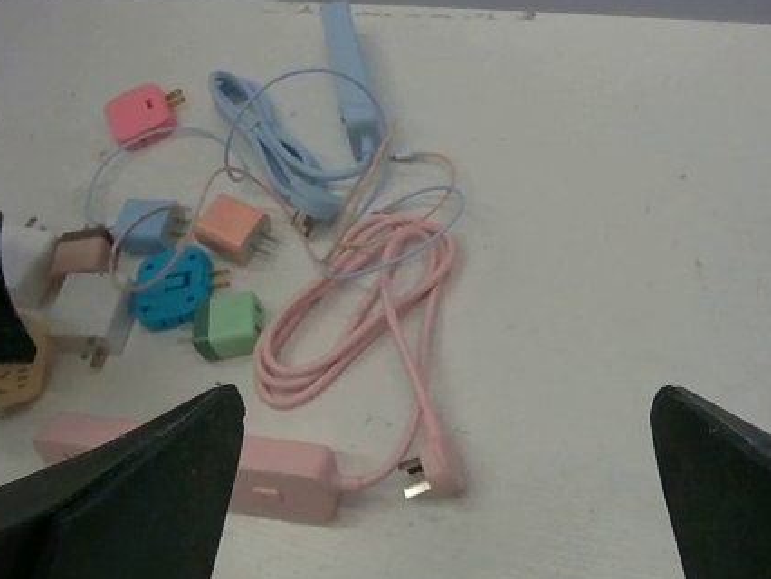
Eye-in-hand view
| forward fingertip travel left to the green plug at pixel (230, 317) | 242 mm |
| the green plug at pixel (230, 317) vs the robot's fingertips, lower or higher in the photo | higher |
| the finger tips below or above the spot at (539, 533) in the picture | above |
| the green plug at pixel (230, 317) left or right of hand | left |
